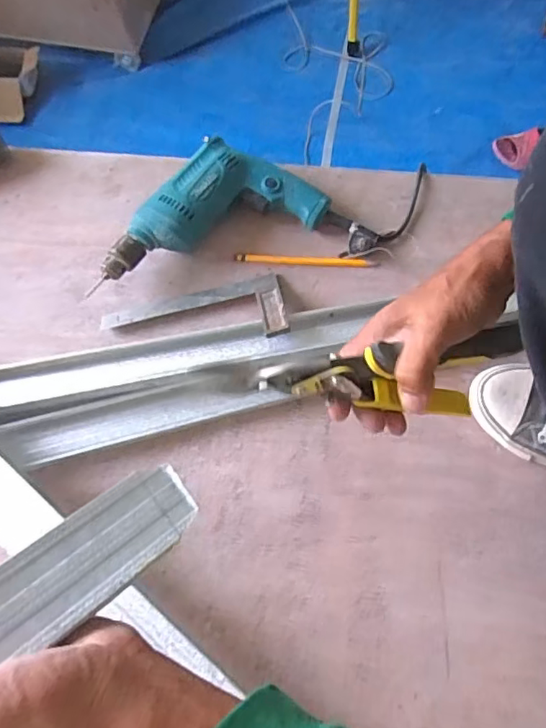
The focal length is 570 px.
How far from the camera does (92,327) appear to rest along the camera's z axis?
674 mm

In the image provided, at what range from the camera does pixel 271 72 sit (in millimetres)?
1584

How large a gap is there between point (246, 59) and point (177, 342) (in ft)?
4.306

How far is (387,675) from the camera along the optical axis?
54.7 centimetres

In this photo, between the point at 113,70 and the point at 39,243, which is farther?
the point at 113,70

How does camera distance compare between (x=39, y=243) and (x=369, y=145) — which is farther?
(x=369, y=145)

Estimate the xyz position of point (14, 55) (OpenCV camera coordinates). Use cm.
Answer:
(-66.3, -81.8, 147.8)

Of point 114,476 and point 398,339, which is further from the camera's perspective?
point 114,476

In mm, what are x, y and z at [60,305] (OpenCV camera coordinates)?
(-235, -77, 683)

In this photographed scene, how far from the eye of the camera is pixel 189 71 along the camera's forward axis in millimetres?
1584

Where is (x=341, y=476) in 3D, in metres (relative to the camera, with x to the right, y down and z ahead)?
(0.077, 0.110, 0.610)

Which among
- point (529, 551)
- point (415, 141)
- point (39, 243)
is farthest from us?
point (415, 141)

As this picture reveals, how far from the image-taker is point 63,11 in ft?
4.617

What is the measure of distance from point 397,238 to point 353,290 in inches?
3.45

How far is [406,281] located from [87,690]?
0.493 metres

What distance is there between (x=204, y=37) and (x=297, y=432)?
1.446 metres

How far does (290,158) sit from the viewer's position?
1.531 meters

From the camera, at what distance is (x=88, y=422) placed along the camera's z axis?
63.3 centimetres

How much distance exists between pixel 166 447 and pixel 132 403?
0.059 metres

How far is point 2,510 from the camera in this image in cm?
57.3

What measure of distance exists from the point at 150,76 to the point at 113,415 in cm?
128.7

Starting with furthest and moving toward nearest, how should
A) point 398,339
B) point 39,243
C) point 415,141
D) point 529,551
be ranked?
1. point 415,141
2. point 39,243
3. point 529,551
4. point 398,339

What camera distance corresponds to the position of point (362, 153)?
4.790ft
